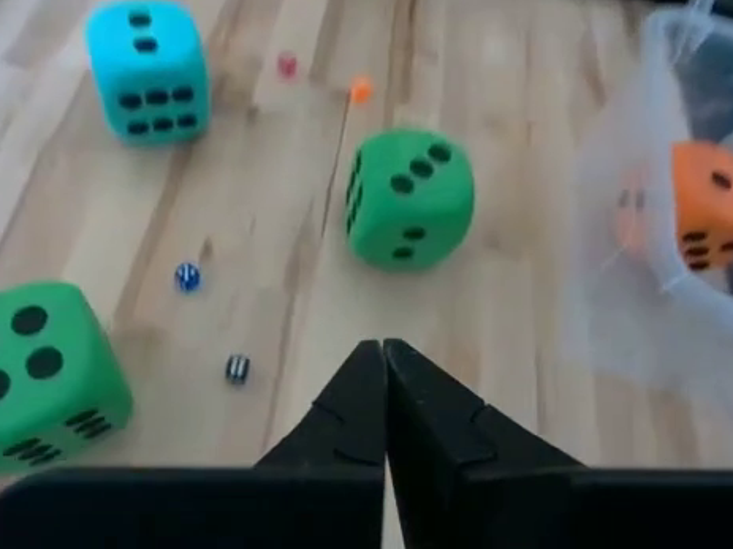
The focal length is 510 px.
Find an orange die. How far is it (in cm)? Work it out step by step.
Position in the image: (721, 195)
Edges: (717, 145), (726, 264)
Apparent size = √((726 − 717)² + (264 − 145)²) = 119 px
Real size ≈ 9.4 cm
Depth = focal length × real size ÷ apparent size = 510 × 9.4 ÷ 119 = 40.3 cm
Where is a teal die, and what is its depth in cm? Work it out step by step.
Position in the image: (148, 56)
Edges: (95, 80), (204, 61)
Apparent size = √((204 − 95)² + (80 − 61)²) = 111 px
Real size ≈ 7.7 cm
Depth = focal length × real size ÷ apparent size = 510 × 7.7 ÷ 111 = 35.4 cm
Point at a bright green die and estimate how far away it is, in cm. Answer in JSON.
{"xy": [24, 380], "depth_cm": 24.9}
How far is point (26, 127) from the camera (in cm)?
41.2
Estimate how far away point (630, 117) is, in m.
0.39
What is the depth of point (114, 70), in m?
0.36
